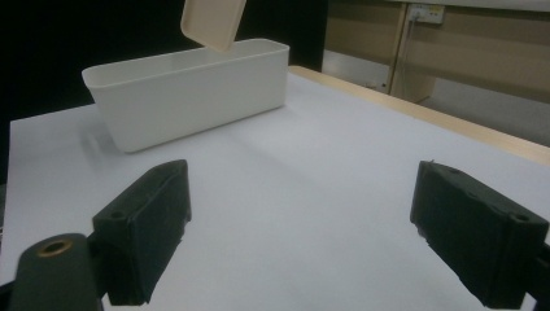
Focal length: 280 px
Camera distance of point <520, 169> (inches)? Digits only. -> 12.5
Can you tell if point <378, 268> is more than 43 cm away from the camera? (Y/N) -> N
